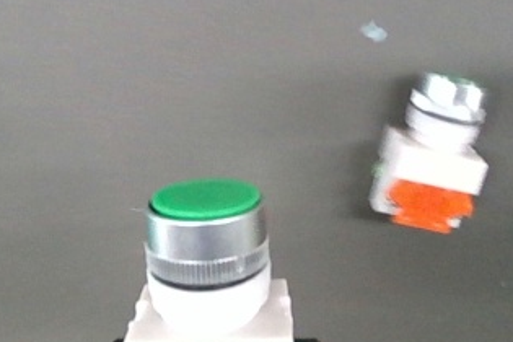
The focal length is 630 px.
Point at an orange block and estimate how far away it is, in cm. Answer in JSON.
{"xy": [424, 206], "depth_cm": 26.5}
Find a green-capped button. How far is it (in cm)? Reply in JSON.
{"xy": [210, 197], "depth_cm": 14.5}
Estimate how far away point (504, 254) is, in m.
0.303
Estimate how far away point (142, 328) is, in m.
0.141
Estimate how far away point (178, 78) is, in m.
0.278
